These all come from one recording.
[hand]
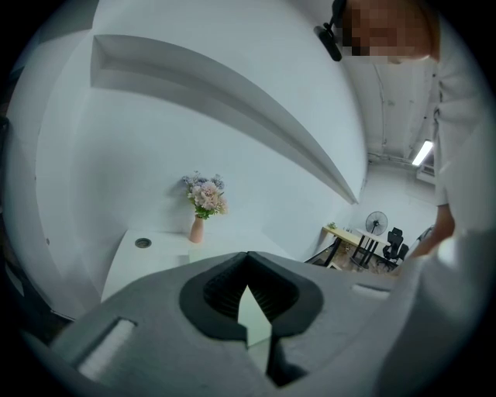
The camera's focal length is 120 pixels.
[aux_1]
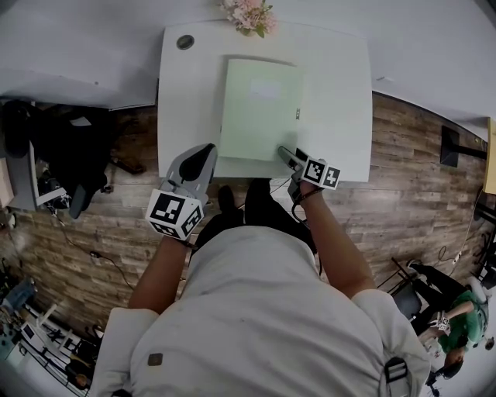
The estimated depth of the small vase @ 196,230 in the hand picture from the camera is 50 centimeters.
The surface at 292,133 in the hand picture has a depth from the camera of 71 centimeters.
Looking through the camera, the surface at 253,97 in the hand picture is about 45 centimeters away.
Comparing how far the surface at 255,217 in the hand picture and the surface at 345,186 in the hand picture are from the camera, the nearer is the surface at 255,217 in the hand picture.
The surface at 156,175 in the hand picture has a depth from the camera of 42 centimeters.
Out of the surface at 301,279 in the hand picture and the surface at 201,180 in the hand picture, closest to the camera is the surface at 301,279 in the hand picture.
